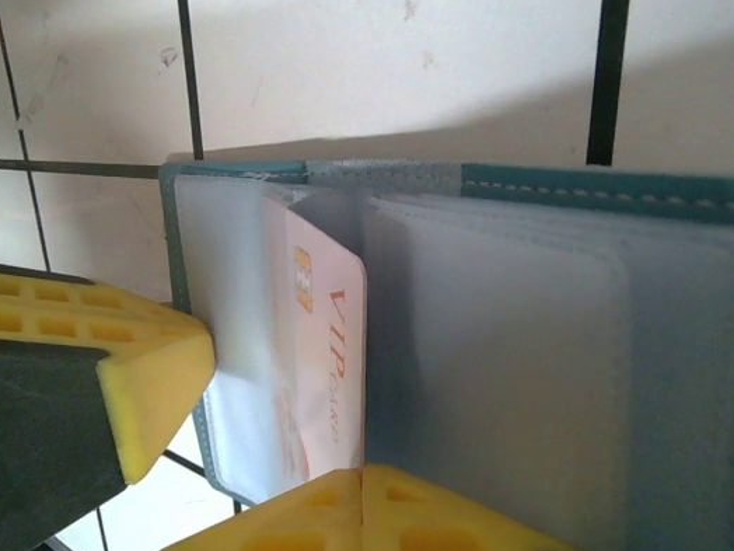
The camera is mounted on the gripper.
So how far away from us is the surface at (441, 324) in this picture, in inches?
approximately 4 in
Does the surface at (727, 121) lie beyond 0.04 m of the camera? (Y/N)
Y
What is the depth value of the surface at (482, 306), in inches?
approximately 4 in
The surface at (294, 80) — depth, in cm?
approximately 12 cm
